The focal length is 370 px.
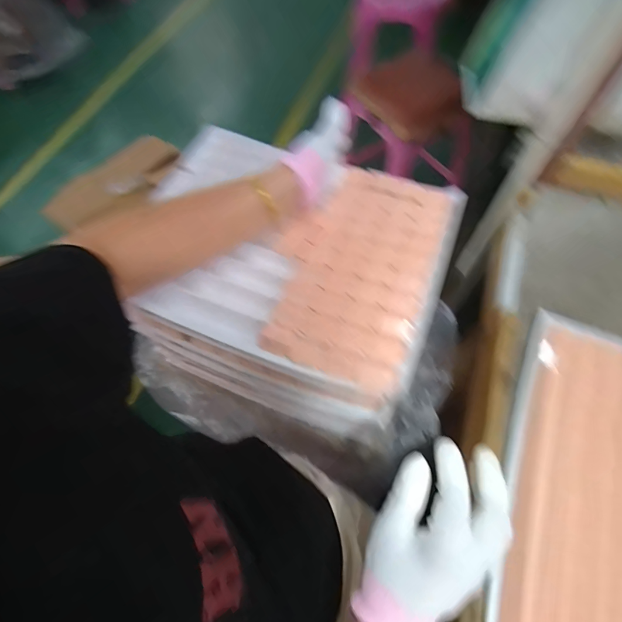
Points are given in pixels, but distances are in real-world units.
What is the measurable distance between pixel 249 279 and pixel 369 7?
58.90 inches

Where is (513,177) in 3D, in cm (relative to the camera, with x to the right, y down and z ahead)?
(33.0, -21.8, 59.6)

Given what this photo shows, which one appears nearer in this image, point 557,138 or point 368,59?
point 557,138

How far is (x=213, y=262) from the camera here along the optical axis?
0.459 metres

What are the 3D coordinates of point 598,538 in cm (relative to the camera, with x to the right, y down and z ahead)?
(28.5, 22.6, 36.3)

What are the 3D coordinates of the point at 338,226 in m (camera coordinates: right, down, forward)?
(0.035, -0.109, 0.471)

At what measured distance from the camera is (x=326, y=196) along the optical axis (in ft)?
1.591

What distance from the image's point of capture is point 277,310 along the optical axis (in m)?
0.436

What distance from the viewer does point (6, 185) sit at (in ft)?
5.987

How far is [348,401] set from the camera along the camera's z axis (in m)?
0.446

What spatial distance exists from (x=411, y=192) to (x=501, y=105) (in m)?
0.182

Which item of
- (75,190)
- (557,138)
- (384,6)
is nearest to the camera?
(557,138)

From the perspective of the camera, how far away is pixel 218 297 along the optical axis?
0.453m

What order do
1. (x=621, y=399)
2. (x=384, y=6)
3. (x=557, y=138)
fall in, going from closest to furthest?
(x=621, y=399) < (x=557, y=138) < (x=384, y=6)

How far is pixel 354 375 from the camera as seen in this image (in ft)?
1.285

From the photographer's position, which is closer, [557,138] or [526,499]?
[526,499]

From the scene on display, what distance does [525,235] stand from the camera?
0.531m

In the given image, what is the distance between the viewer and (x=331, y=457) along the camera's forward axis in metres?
0.643

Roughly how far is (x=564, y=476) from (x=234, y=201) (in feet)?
1.486

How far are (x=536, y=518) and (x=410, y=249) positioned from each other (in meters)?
0.317

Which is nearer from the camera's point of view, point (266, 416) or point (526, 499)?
point (526, 499)

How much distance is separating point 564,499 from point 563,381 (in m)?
0.132

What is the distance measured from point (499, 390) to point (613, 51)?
405 mm
